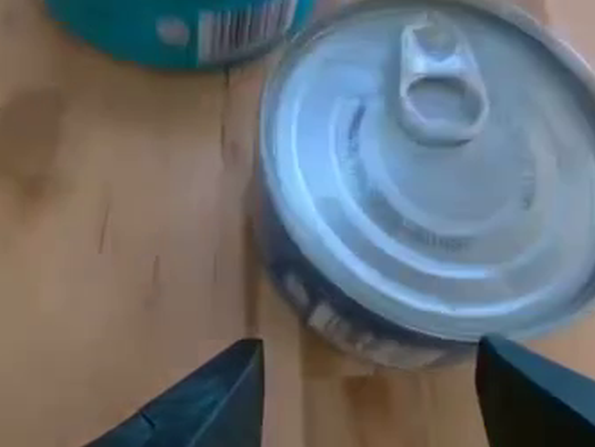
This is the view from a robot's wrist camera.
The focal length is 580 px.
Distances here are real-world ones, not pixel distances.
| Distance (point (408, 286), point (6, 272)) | 0.088 m |
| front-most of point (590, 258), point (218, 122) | Point (590, 258) |
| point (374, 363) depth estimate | 0.135 m |
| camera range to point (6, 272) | 0.131 m |
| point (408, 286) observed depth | 0.114 m |
